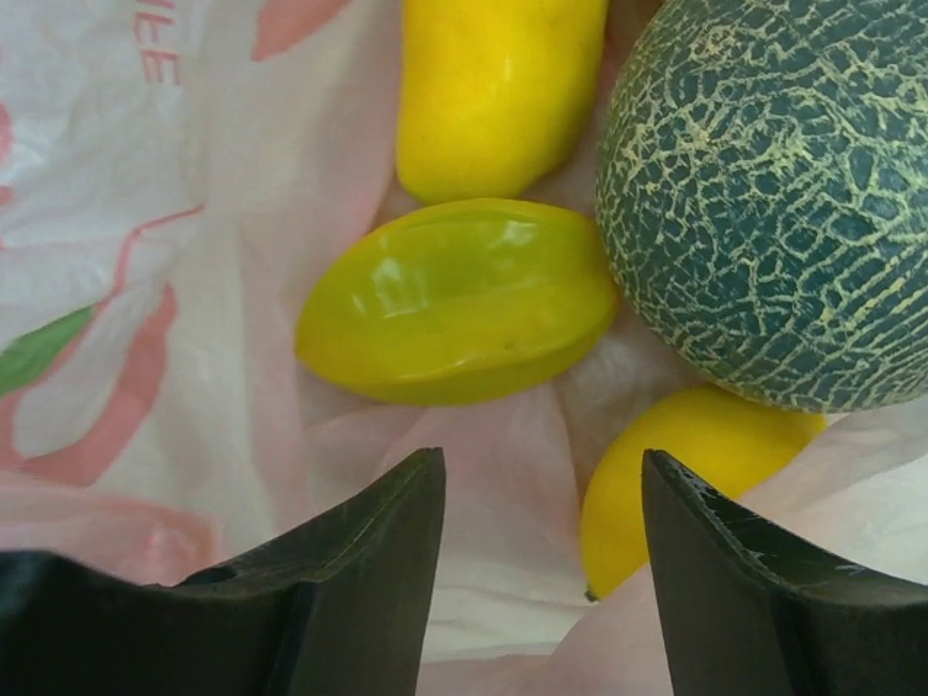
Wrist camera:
Input: After a vertical flip of this frame, where would the bag at pixel (160, 131) appear: left or right? Return JSON.
Output: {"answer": "left"}
Input: If you push the rough dull-green melon sideways from its left side, as seen from the camera, does it move away from the gripper or toward the gripper? Return JSON.
Output: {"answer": "away from the gripper"}
Input: If this image were displayed mirrored, would the rough dull-green melon show up on the left or right half? Return JSON.
Output: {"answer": "left"}
